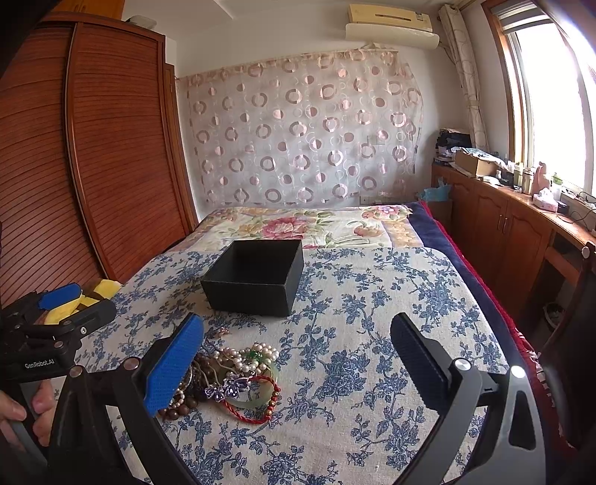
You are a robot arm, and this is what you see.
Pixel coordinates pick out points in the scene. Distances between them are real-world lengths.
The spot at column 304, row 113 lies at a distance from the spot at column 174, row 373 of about 2.2 m.
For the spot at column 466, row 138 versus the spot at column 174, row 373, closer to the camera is the spot at column 174, row 373.
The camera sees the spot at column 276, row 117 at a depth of 1.9 m.
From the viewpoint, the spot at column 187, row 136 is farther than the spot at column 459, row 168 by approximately 0.6 m.
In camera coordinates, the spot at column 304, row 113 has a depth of 1.8 m.
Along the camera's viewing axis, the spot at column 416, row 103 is 1.6 m out.
